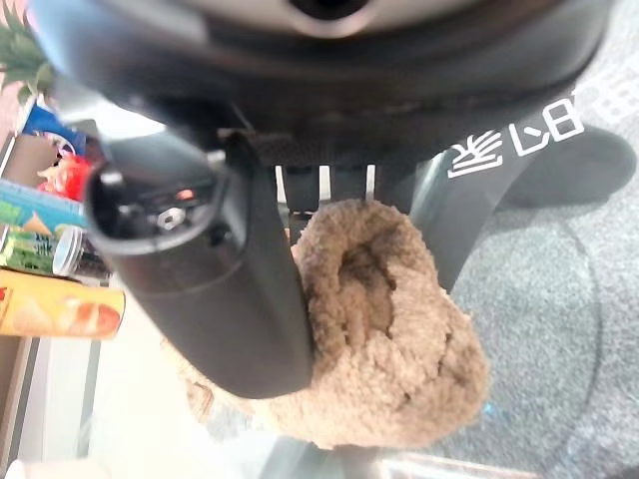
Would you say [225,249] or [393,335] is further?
[393,335]

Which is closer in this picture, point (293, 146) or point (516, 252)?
point (293, 146)

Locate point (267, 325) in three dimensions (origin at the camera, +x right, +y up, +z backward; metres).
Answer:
(-0.011, -0.018, -0.068)

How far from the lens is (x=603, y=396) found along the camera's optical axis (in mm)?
119

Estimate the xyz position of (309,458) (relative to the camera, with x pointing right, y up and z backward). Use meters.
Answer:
(-0.005, -0.126, -0.178)

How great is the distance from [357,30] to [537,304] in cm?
15.2

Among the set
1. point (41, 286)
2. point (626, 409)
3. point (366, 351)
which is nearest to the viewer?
point (366, 351)

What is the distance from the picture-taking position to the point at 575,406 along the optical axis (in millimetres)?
124

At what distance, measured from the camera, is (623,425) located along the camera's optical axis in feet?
0.372

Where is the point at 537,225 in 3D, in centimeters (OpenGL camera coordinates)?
(10.8, 1.1, -14.7)

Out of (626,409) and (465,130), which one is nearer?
(465,130)

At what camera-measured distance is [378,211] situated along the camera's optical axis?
0.091m

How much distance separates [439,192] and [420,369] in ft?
0.373

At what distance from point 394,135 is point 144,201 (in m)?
0.050

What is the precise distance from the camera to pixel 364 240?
0.296ft

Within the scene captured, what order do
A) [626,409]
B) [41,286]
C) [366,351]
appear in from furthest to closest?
1. [41,286]
2. [626,409]
3. [366,351]

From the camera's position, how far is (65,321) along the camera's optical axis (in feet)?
1.175

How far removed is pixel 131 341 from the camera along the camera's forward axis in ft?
1.239

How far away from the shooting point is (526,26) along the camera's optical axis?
4.1cm

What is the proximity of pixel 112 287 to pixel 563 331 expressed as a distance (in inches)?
18.38

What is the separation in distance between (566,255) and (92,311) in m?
0.466

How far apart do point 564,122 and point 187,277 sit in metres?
0.181

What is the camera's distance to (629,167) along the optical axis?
128mm
